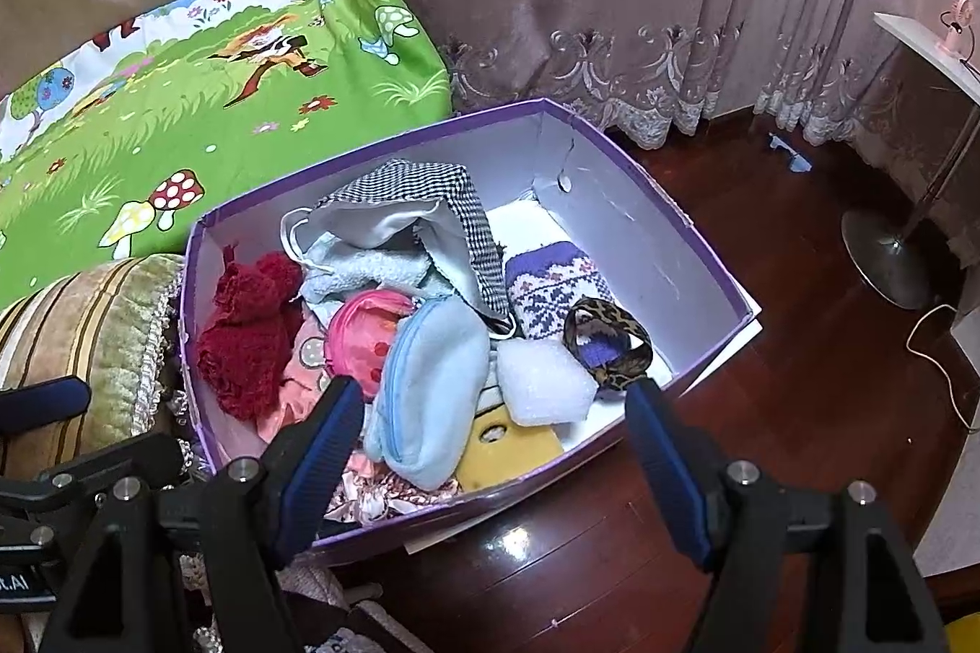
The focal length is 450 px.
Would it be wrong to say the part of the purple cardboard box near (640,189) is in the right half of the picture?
no
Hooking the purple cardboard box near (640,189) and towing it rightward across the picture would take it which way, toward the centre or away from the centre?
away from the centre
